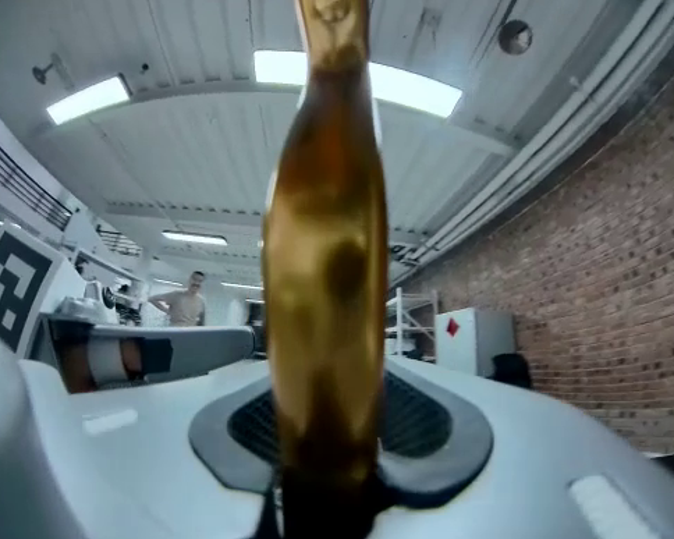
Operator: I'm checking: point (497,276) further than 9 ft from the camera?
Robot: No.
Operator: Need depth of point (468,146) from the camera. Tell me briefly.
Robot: I'd say 5.0 ft.
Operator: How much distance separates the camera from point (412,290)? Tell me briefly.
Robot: Roughly 12.5 ft.
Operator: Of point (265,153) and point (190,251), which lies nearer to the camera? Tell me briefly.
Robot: It looks like point (265,153) is nearer.
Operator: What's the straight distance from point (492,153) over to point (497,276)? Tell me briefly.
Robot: 4.0 ft or so.
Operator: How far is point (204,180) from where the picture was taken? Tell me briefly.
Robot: The depth is 7.0 ft.
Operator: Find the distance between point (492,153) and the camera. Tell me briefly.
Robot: Roughly 5.0 ft.
